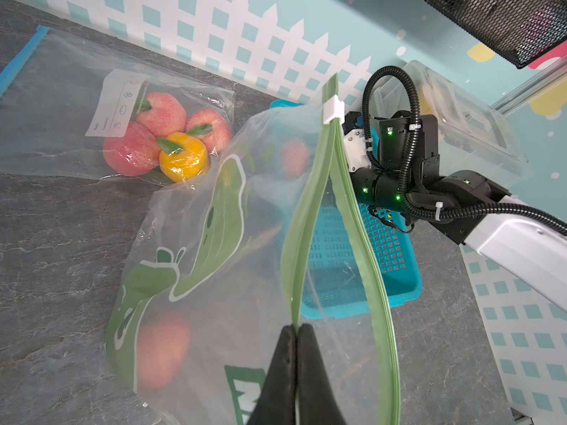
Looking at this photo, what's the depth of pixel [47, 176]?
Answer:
Roughly 34.1 centimetres.
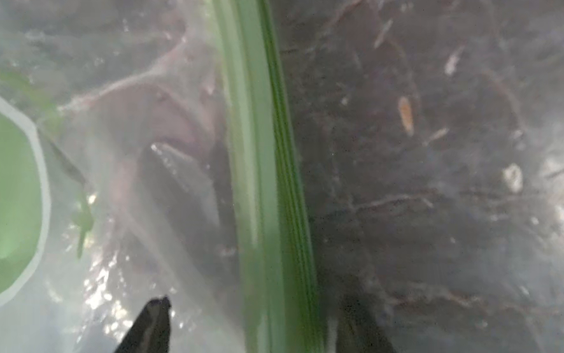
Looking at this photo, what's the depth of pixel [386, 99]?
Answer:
Roughly 7.9 centimetres.
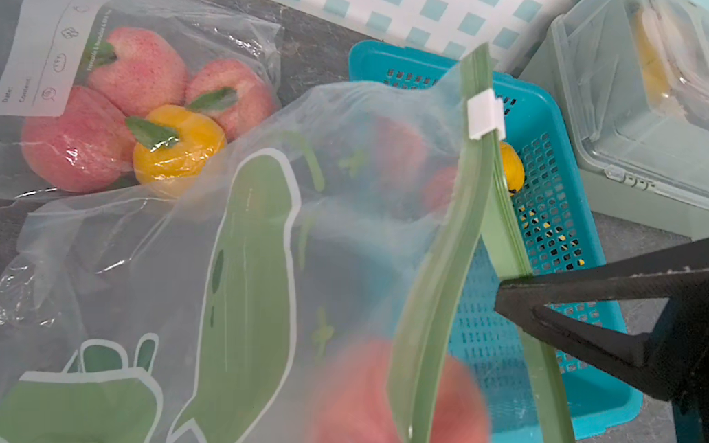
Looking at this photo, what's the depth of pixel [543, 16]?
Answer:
Roughly 63.1 centimetres.
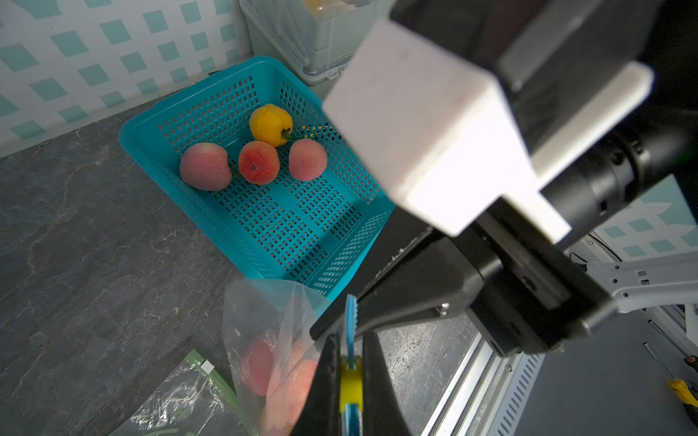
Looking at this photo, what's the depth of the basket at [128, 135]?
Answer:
Roughly 31.8 centimetres.
